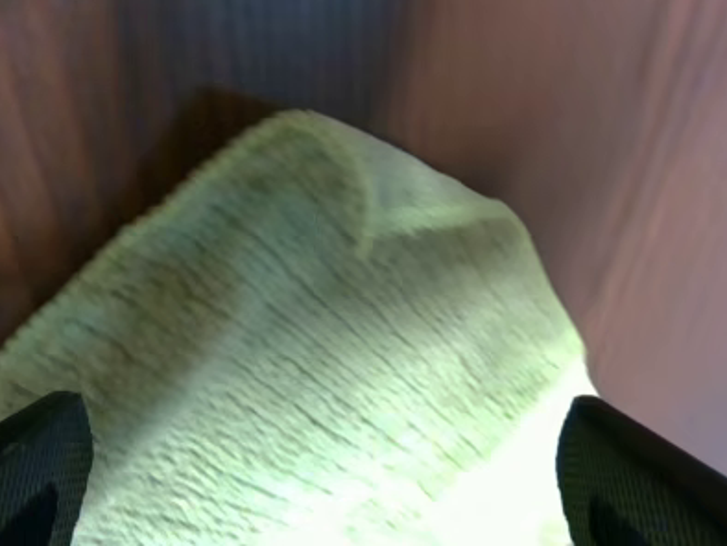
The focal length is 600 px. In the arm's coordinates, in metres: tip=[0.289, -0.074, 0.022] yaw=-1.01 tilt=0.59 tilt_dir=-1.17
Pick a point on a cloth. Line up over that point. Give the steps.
Cloth: pixel (310, 342)
Going straight down, the gripper lands at: (214, 303)
Offset right in the picture: about 0.022 m
Offset up in the picture: about -0.021 m
Picture right, in the arm's axes = (cos(yaw), sin(yaw)) = (cos(-1.01), sin(-1.01)) = (0.532, -0.847)
Picture up, in the arm's axes = (-sin(yaw), cos(yaw)) = (0.847, 0.532)
Move = offset right * picture right + offset up * picture up = 0.022 * (0.532, -0.847) + (-0.021) * (0.847, 0.532) = (-0.006, -0.030) m
New position = tip + move = (0.289, -0.074) + (-0.006, -0.030) = (0.283, -0.104) m
Distance to move = sqrt((-0.006)^2 + (-0.030)^2) = 0.031 m
Lined up before the move (within 0.02 m)? 0.031 >= 0.02, so no
